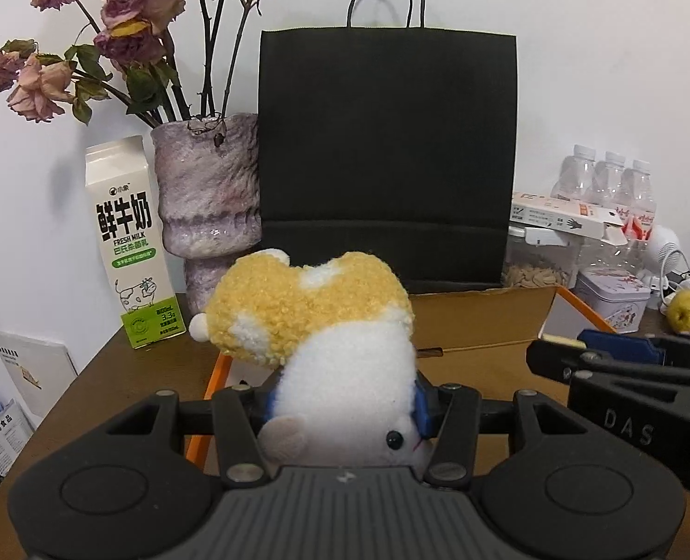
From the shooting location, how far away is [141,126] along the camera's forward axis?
0.41 meters

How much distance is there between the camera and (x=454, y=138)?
29.9cm

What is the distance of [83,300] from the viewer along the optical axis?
0.54 m

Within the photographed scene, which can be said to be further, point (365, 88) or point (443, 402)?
point (365, 88)

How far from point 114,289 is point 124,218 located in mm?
80

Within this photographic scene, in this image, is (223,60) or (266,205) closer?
(266,205)

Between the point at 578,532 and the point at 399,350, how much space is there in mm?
91

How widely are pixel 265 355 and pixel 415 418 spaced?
0.07 meters

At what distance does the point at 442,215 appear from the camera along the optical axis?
0.33 m

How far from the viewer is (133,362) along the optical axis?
32.9 cm

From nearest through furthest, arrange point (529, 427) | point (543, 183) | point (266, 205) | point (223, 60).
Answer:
1. point (529, 427)
2. point (266, 205)
3. point (223, 60)
4. point (543, 183)

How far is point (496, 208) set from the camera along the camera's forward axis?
0.32m

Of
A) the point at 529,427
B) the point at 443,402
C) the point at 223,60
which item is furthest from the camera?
the point at 223,60

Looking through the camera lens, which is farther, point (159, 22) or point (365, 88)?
point (365, 88)

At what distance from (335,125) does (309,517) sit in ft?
1.05

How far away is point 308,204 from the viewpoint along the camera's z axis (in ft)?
1.11

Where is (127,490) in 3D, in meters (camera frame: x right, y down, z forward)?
(-0.040, 0.038, 0.045)

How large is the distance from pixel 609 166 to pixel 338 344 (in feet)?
1.64

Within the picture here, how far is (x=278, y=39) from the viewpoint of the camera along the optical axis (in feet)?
0.90

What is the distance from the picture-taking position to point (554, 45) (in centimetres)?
33.1

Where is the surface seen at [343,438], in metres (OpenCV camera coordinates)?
(-0.001, 0.046, 0.093)

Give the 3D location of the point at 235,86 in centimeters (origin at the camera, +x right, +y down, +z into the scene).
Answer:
(-14.3, -25.3, 38.6)

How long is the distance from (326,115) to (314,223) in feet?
0.36
